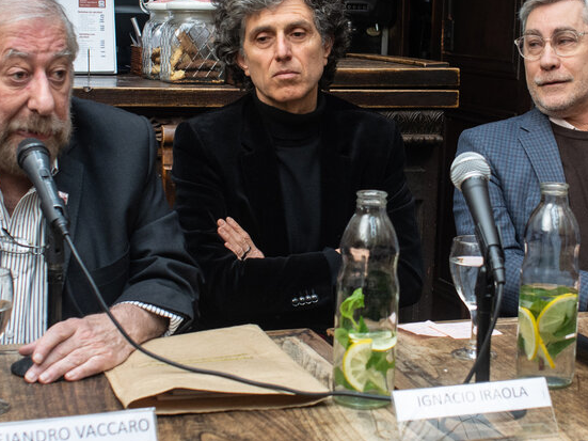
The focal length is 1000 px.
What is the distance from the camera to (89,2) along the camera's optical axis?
9.65 feet

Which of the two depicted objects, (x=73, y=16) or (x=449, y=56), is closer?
(x=73, y=16)

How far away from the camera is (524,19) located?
8.13 feet

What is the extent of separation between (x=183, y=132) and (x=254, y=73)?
0.22 m

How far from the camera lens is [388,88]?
296cm

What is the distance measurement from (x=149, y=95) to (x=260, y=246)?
0.66 m

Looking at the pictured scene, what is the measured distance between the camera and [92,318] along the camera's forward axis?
4.95 feet

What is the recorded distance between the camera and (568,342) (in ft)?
4.55

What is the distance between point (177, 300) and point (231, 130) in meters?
0.65

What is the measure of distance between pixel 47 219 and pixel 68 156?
0.54 metres

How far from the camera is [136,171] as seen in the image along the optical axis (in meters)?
1.87

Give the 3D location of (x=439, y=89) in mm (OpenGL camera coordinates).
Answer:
(441, 399, -3001)

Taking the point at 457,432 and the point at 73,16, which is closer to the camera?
the point at 457,432

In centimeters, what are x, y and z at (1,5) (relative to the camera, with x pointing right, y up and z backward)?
(-50, 37, -171)

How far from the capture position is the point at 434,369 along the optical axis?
150 centimetres

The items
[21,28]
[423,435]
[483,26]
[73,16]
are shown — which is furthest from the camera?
[483,26]

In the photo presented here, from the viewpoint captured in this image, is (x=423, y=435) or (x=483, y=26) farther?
(x=483, y=26)

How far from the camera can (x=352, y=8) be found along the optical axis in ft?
13.6

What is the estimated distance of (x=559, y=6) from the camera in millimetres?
2423

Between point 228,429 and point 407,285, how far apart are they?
3.48ft

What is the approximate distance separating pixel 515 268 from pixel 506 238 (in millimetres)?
103

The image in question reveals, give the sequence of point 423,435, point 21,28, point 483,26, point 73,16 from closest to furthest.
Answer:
1. point 423,435
2. point 21,28
3. point 73,16
4. point 483,26

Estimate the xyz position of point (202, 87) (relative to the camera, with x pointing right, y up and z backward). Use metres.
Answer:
(-0.26, 0.37, -2.80)
